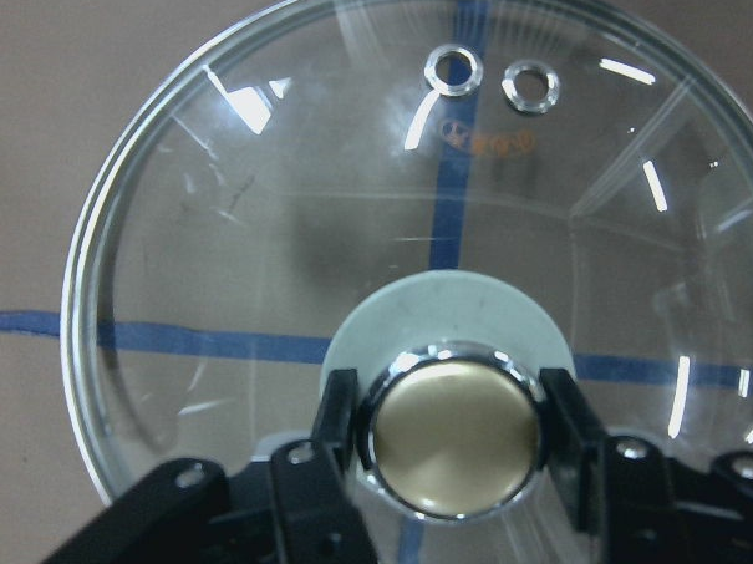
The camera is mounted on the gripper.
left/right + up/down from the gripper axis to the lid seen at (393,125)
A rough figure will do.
1 inch to the left; 3 inches up
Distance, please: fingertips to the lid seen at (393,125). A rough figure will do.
3 inches
